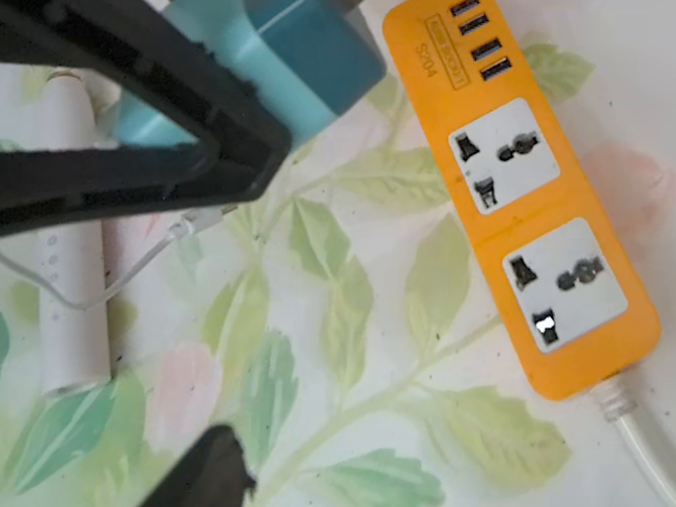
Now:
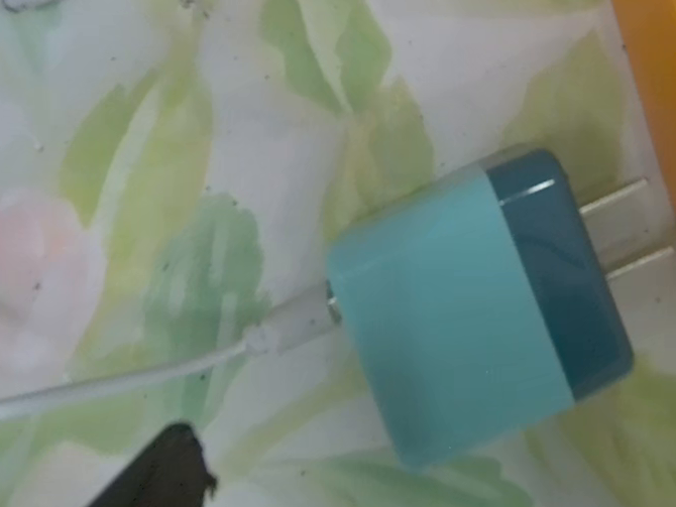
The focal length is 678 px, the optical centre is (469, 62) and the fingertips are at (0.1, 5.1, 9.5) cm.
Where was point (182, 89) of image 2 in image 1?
[254, 280]
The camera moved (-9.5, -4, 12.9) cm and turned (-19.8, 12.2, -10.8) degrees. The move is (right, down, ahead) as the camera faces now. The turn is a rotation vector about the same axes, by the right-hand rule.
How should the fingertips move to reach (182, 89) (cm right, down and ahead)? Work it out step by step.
Match in image 1: (254, 280)
Lens distortion: small
With the camera's turn undone = (254, 280) rotated by (19.8, -12.2, 10.8) degrees = (75, -12)
Shift in x = 75 − 182 = -107 px
Pixels from centre = 75 − 469 = -394 px
Depth = (focal length × move right − pixels from centre × move ahead) ÷ shift = (678 × (-9.5) − (-394) × 12.9) ÷ (-107) = (-6441 − (-5082.6)) ÷ (-107) = -1358.4 ÷ (-107) = 12.7 cm
Right of the camera = (x − centre x) × depth ÷ focal length = (182 − 469) × 12.7 ÷ 678 = -5.4 cm
Down from the camera = (y − centre y) × depth ÷ focal length = (89 − 62) × 12.7 ÷ 678 = 0.5 cm
From the fingertips = (right, down, depth) − fingertips = (-5.4, 0.5, 12.7) − (0.1, 5.1, 9.5) = (-5.5, -4.6, 3.2) cm
Is that point where the fingertips would close? no
